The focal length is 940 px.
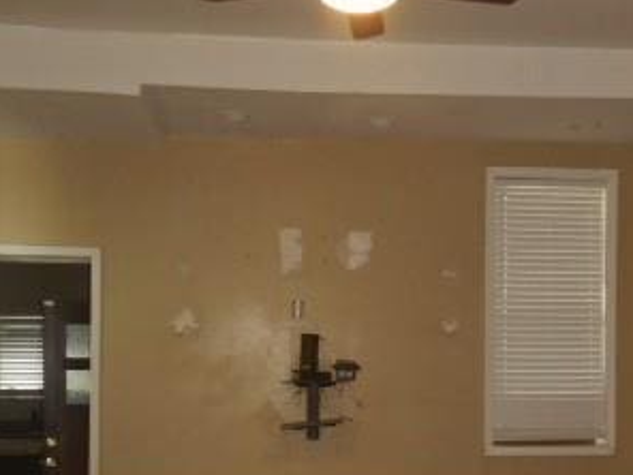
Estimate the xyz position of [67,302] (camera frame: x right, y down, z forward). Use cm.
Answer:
(-174, 46, 672)

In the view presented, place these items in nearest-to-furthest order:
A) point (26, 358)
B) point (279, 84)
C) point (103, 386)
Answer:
point (279, 84) → point (103, 386) → point (26, 358)

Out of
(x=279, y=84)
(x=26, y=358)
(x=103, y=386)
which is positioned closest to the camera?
(x=279, y=84)

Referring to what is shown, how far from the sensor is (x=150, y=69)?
4966 mm

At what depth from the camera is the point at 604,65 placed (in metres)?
5.09

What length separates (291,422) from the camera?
19.5 feet

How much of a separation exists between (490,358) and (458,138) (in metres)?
1.44

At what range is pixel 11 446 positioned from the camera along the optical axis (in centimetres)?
729

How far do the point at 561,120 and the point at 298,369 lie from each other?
2222 mm

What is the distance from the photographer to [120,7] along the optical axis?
4.62 metres

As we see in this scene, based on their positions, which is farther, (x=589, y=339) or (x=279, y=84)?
(x=589, y=339)

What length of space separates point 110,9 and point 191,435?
8.76ft

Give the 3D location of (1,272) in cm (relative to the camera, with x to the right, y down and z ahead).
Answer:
(-271, 31, 830)

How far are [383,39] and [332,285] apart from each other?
5.69ft

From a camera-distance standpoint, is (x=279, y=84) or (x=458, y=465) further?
(x=458, y=465)

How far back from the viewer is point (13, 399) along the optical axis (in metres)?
8.27

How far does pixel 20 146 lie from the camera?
19.8 feet

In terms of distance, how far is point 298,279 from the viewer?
6057mm

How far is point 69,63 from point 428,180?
238 cm

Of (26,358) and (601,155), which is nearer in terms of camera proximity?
(601,155)

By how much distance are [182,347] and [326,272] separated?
1.02 metres

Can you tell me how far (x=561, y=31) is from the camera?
15.8ft

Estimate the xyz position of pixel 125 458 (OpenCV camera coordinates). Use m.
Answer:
(-1.19, 1.38, 5.89)
